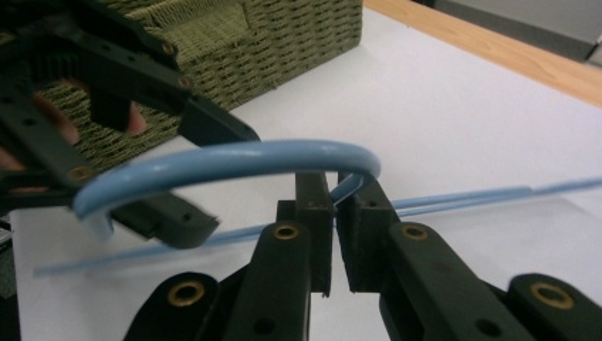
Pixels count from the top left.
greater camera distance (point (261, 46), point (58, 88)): Point (261, 46).
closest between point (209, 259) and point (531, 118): Point (209, 259).
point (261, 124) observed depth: 0.323 m.
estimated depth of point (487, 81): 0.333 m.
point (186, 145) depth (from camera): 0.313 m.
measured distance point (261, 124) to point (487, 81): 0.249 m.
